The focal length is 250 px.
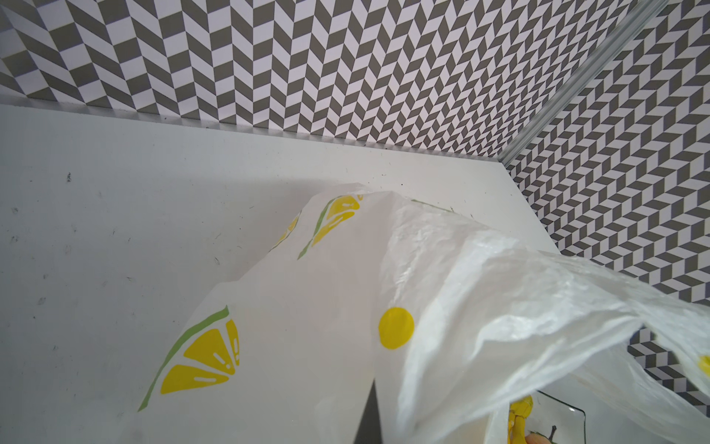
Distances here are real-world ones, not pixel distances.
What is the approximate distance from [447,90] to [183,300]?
560 millimetres

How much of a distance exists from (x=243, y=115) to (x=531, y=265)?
1.531ft

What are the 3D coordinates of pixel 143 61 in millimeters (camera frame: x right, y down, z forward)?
(-297, -211, 315)

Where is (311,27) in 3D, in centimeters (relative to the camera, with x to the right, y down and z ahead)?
(-9.1, -27.7, 34.6)

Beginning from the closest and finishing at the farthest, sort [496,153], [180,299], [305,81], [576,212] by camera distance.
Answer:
1. [180,299]
2. [305,81]
3. [576,212]
4. [496,153]

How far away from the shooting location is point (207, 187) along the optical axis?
334mm

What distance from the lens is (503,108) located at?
624 mm

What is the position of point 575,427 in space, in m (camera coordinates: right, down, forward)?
(0.319, 0.283, 0.392)

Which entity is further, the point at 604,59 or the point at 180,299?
the point at 604,59

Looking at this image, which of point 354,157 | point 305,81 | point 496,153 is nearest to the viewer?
point 305,81

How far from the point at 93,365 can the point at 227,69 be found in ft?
1.169

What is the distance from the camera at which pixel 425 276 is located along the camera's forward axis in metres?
0.072

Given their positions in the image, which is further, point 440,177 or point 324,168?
point 440,177

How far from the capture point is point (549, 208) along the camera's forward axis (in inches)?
28.17

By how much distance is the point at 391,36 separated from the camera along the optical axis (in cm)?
39.2

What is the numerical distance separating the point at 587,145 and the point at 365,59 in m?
0.599

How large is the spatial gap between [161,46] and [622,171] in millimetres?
882

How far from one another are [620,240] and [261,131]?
2.640ft

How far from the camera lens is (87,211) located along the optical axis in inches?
10.41

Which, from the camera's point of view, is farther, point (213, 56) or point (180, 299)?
point (213, 56)

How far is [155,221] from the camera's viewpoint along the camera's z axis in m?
0.287

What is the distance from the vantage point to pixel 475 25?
427mm

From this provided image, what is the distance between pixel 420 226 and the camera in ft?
0.296
